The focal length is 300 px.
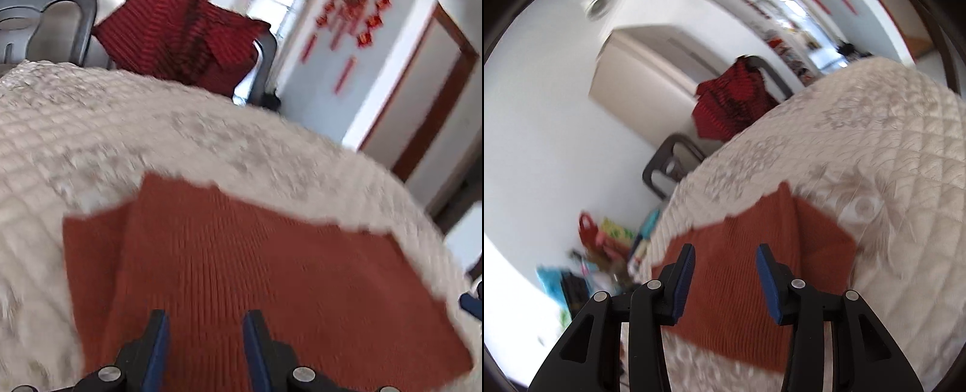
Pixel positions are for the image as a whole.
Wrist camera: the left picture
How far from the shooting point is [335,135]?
2.475 meters

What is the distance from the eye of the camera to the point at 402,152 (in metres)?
2.796

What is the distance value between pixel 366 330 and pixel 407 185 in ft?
10.237

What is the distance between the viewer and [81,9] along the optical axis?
495mm

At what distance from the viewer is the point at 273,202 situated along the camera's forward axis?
30.6 centimetres

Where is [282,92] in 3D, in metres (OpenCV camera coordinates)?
(0.522, -1.274, 3.496)

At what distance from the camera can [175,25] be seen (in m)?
0.642

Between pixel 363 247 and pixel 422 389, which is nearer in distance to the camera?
pixel 422 389

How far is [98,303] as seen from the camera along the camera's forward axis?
129 mm

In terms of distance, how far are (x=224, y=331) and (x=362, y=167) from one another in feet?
1.739

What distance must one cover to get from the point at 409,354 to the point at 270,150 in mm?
314

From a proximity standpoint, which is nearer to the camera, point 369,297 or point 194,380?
point 194,380

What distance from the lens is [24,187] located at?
0.597ft

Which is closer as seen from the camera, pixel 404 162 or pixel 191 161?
pixel 191 161

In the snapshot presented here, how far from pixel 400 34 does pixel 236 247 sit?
2455mm

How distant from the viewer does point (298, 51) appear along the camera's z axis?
322.4 cm

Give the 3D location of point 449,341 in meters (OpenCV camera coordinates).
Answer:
(0.227, 0.138, 0.226)
